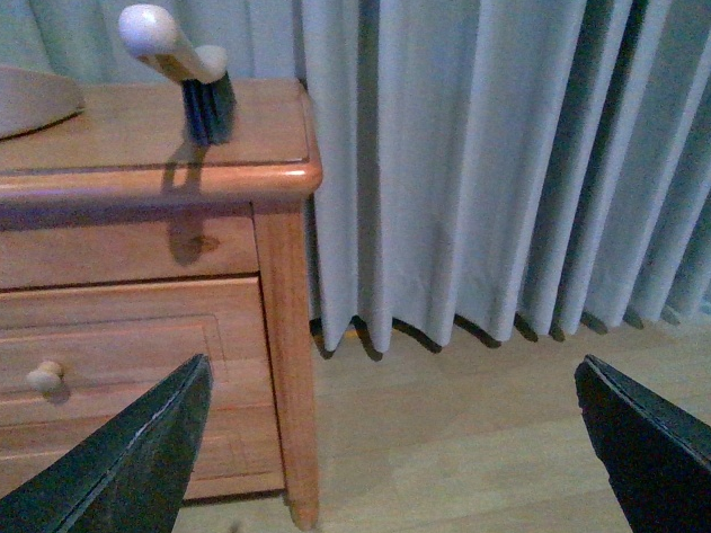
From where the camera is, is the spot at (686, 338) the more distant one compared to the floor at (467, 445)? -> yes
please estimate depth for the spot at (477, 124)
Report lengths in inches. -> 27.1 in
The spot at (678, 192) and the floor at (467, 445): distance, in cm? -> 61.1 cm
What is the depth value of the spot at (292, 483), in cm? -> 51.8 cm
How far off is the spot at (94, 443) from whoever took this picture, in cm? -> 7.1 cm
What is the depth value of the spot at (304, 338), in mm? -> 398 mm
